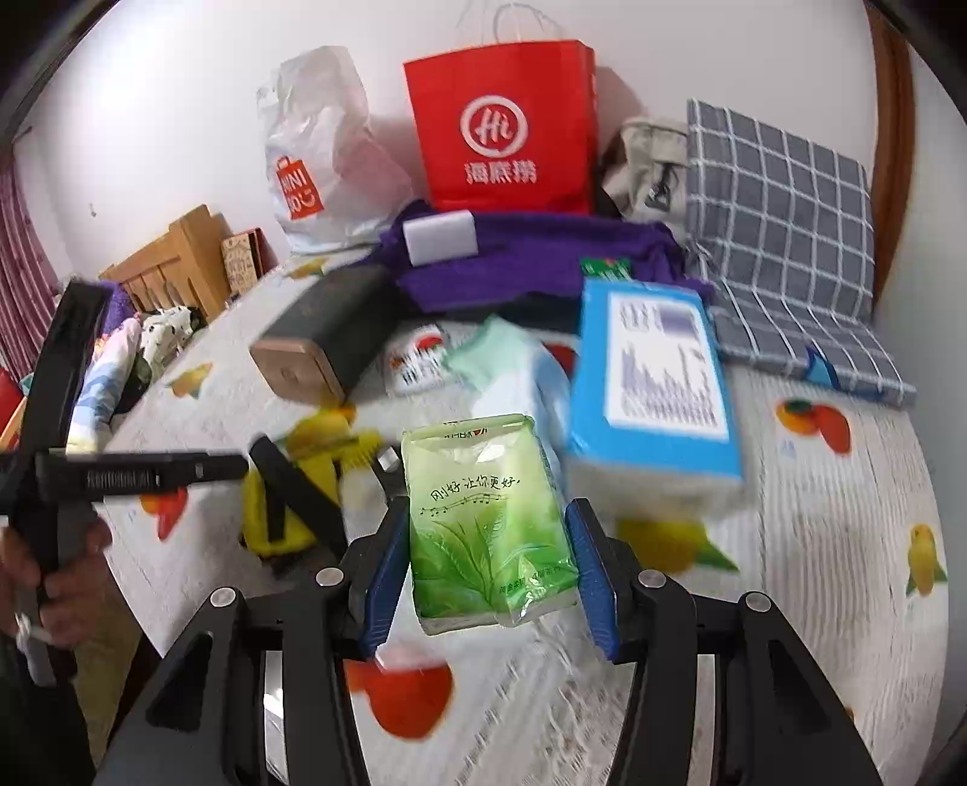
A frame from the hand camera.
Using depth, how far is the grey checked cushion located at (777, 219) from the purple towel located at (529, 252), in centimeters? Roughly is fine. 30
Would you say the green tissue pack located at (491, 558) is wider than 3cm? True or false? True
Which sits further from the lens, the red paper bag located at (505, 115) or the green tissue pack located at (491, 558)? red paper bag
